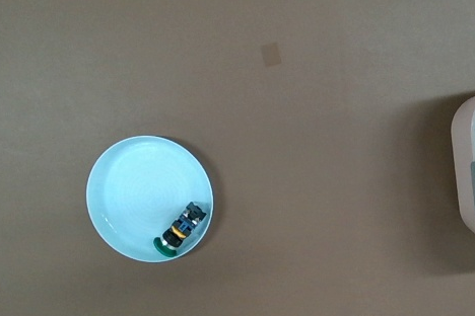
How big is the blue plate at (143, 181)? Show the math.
Physical size ≈ 18.6 cm
Edges: (86, 199), (212, 199)
Apparent size = 212 - 86 = 126 px
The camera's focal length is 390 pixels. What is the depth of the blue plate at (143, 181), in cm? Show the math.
Depth = focal length × physical size / apparent size = 390 × 18.6 / 126 = 57.6 cm
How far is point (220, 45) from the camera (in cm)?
54.3
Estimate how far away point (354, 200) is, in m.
0.56
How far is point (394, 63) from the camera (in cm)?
53.3
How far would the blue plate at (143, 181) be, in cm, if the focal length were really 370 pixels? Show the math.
Depth = focal length × physical size / apparent size = 370 × 18.6 / 126 = 54.6 cm
